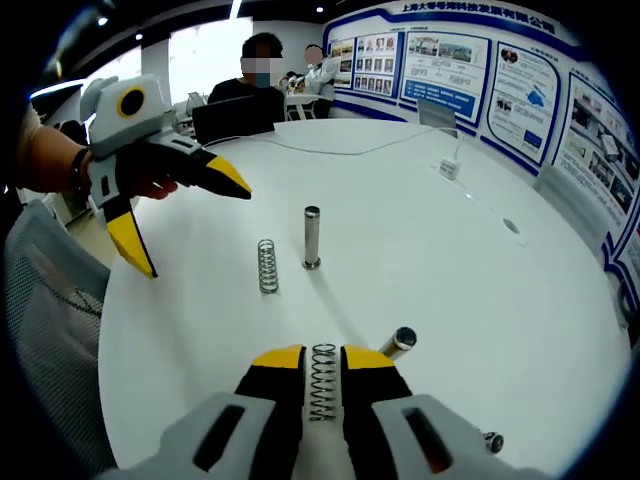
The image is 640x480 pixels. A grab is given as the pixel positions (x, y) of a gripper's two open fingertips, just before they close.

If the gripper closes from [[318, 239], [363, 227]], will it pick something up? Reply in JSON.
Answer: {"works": false, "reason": "finger_hits_object"}

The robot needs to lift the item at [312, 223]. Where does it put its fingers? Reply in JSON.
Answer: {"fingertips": [[285, 235], [339, 247]]}

